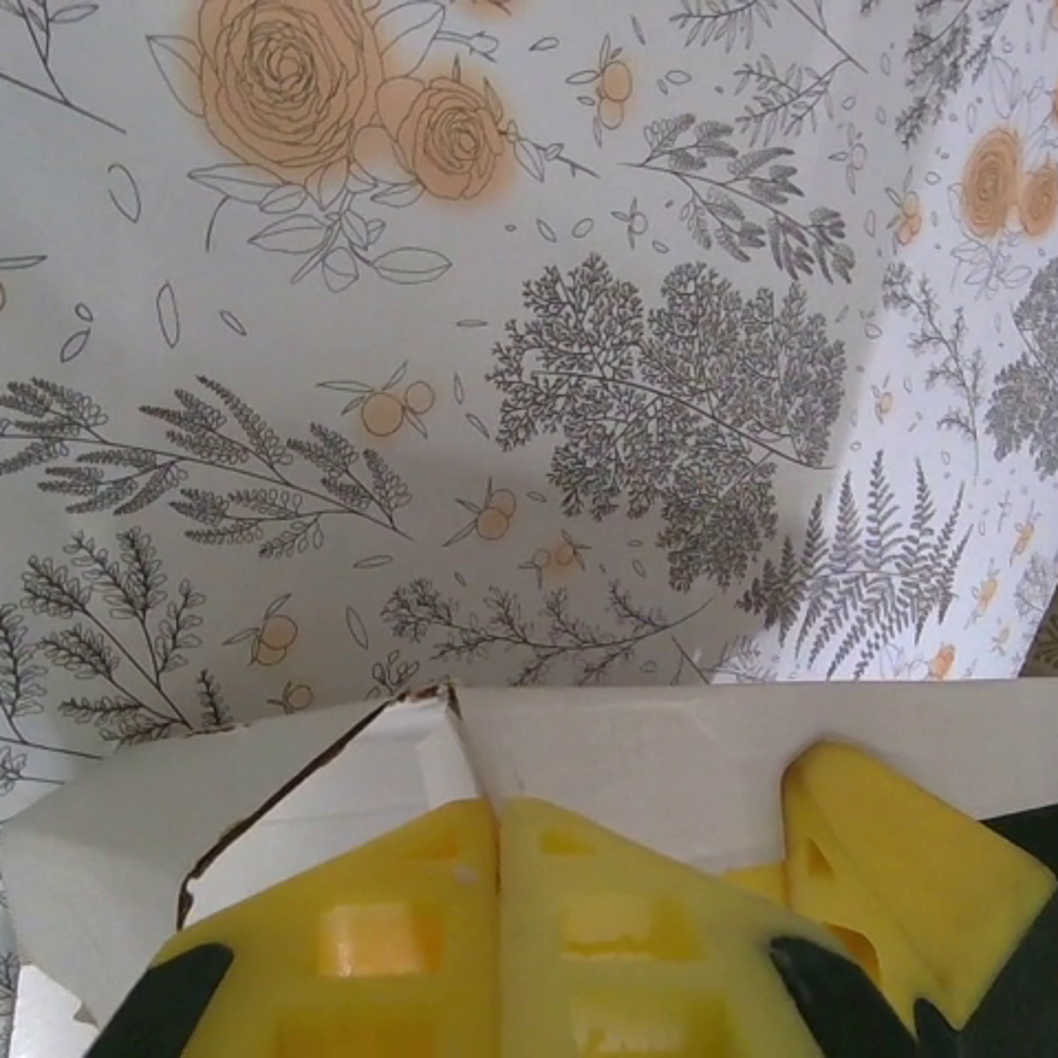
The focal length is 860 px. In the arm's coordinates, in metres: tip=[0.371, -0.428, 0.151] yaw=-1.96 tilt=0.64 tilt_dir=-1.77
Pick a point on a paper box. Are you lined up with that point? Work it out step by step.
Paper box: at (177, 827)
Where the gripper would land if lowered vertically: (432, 781)
Offset right in the image ≈ -0.022 m
Offset up in the image ≈ -0.024 m
Image right, in the arm's axes = (cos(yaw), sin(yaw)) = (cos(-1.96), sin(-1.96)) = (-0.379, -0.925)
Image up, in the arm's axes = (-sin(yaw), cos(yaw)) = (0.925, -0.379)
Move = offset right × image right + offset up × image up = -0.022 × (-0.379, -0.925) + (-0.024) × (0.925, -0.379) = (-0.014, 0.029) m
Goal = tip + move = (0.371, -0.428) + (-0.014, 0.029) = (0.357, -0.399) m
Length of the move = √((-0.014)² + 0.029²) = 0.032 m
Lined up (within 0.02 m)? 0.032 ≥ 0.02, so no
